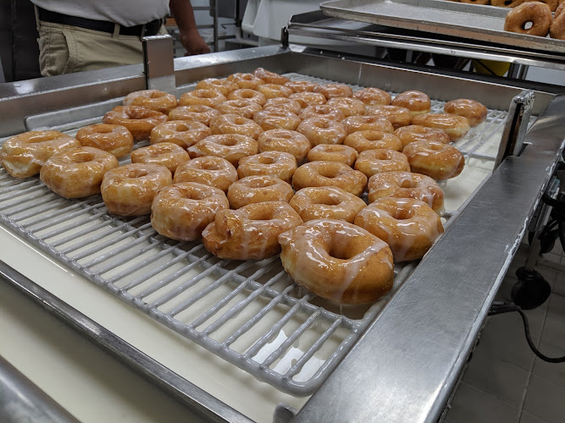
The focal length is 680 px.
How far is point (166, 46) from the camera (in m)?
1.674
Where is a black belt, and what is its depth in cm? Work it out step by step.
Location: (100, 24)
Edges: (39, 16), (158, 31)
Apparent span = √((158 - 39)² + (31 - 16)²) = 120 px
Real span ≈ 34.1 cm
Depth = focal length · real span / apparent span = 680 · 34.1 / 120 = 193.2 cm
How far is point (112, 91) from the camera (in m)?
1.663
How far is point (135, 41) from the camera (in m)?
2.024
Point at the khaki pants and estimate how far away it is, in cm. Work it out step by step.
Location: (85, 48)
Edges: (39, 48), (166, 33)
Apparent span = √((166 - 39)² + (48 - 33)²) = 128 px
Real span ≈ 37.0 cm
Depth = focal length · real span / apparent span = 680 · 37.0 / 128 = 196.6 cm
